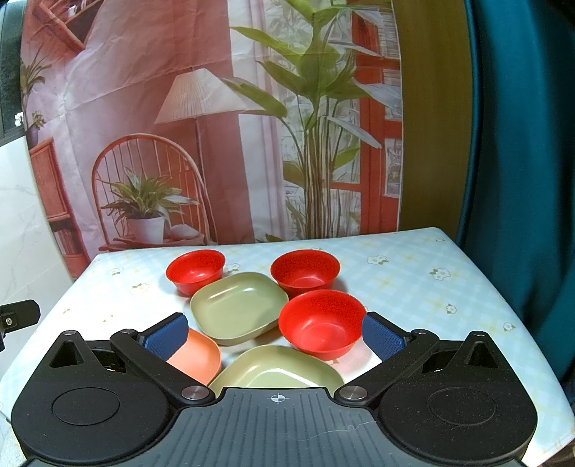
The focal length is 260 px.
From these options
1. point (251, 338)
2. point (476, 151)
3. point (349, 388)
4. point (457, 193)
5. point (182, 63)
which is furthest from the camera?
point (457, 193)

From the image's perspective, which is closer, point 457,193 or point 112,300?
point 112,300

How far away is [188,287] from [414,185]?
1.944 ft

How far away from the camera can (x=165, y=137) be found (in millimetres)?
614

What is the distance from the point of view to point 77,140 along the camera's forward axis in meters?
0.623

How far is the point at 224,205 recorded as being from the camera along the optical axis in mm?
705

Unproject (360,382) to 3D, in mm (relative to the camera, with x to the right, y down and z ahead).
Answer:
(21, 33, 60)

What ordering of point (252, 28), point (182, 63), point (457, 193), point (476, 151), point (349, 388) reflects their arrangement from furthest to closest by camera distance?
point (457, 193) > point (476, 151) > point (182, 63) > point (252, 28) > point (349, 388)

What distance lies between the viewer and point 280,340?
38.2 centimetres

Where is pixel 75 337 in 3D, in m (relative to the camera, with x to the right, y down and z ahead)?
(-0.069, 0.030, 0.071)

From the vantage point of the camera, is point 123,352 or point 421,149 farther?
point 421,149

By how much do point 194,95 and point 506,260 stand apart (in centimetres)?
76.3

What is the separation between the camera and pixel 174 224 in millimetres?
742

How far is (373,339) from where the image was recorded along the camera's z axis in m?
0.112

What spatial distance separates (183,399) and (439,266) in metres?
0.558

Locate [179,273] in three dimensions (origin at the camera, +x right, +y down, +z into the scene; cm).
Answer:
(-19.1, 4.4, 51.4)

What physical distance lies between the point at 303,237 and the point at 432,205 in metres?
0.388

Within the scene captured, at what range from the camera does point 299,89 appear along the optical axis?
0.533 metres

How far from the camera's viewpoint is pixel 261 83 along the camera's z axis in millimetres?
533

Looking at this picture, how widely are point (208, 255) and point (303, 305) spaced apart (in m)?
0.241

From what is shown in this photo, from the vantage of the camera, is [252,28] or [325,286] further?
[252,28]

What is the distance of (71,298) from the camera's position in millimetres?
508

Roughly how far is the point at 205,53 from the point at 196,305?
0.564 metres
